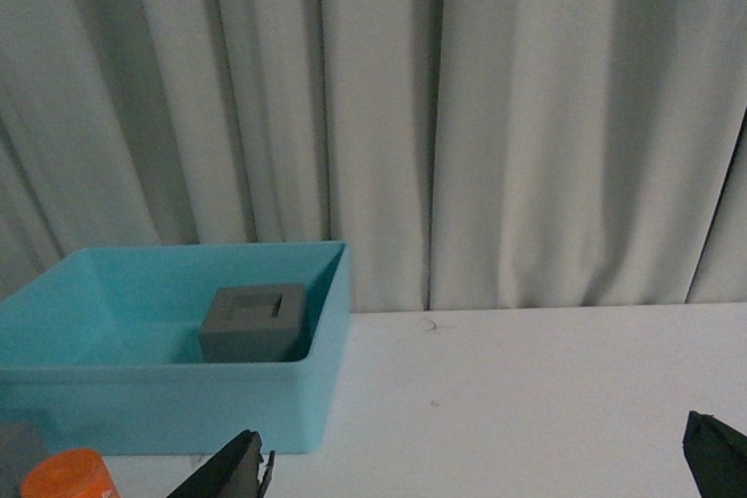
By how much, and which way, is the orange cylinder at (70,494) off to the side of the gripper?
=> left: 22.3 cm
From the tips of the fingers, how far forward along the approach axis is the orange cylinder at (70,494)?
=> ~15.2 cm
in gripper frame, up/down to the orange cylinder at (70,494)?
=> down: 19.3 cm
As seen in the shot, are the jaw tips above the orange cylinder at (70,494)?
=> yes
